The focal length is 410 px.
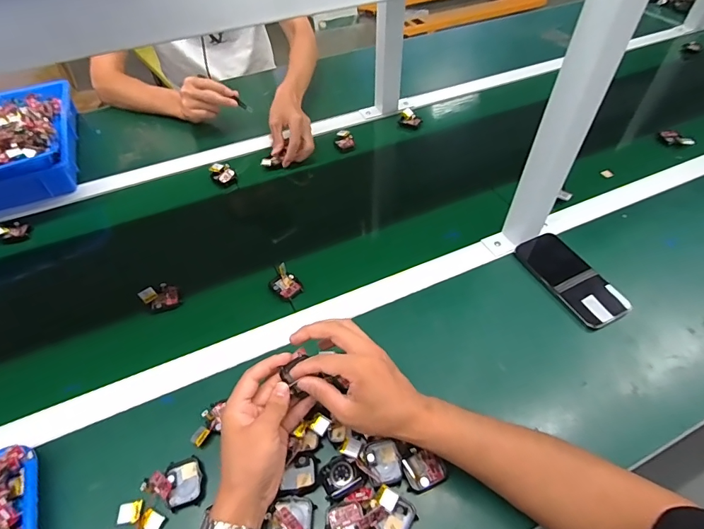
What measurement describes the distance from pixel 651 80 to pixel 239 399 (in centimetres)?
132.9

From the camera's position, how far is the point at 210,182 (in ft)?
2.44

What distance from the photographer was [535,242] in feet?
2.04

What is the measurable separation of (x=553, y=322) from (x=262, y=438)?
1.272 ft

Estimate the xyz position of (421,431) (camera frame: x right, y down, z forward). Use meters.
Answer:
(0.065, 0.156, 0.386)

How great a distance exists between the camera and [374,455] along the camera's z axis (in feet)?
1.43

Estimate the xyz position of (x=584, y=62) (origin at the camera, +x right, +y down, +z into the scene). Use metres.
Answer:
(0.243, -0.211, 0.431)

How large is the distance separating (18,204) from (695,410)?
3.357 ft

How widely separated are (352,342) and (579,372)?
0.29 metres

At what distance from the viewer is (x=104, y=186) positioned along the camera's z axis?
2.379 ft

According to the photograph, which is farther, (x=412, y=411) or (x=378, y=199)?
(x=378, y=199)

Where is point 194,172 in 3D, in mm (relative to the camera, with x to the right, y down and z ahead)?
(-290, -169, 754)

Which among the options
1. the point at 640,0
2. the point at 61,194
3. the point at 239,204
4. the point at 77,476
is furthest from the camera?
the point at 239,204

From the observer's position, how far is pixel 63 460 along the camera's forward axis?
0.43 m

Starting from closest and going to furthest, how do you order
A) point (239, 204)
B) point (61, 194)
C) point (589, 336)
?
point (589, 336) → point (61, 194) → point (239, 204)

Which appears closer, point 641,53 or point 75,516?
point 75,516

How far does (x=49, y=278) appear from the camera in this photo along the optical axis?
76.8cm

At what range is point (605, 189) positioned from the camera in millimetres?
843

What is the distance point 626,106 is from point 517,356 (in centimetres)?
109.2

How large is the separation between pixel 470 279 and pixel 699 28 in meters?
1.05

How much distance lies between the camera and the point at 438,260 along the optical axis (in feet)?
2.16

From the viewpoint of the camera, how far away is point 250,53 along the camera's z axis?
1.02m

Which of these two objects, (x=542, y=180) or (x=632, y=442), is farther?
(x=542, y=180)
